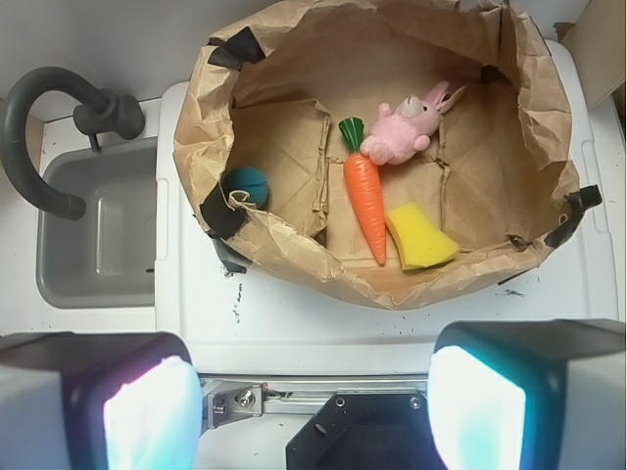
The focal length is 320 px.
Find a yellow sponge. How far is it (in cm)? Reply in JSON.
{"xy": [422, 237], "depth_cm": 25.3}
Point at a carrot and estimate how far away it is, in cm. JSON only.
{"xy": [364, 206], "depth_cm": 27.1}
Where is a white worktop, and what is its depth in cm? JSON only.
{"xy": [294, 323], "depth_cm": 28.4}
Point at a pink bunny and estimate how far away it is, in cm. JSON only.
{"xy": [408, 125], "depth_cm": 26.2}
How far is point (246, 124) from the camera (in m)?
0.312
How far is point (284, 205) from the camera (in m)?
0.296
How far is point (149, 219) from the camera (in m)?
0.338
